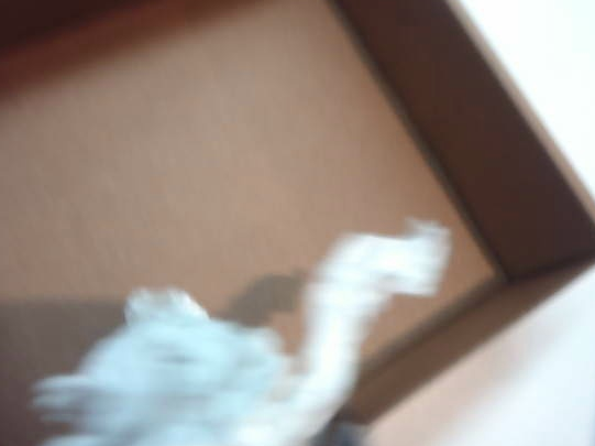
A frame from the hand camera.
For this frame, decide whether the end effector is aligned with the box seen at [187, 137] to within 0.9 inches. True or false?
false
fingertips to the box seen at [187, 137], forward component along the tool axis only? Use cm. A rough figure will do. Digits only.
13
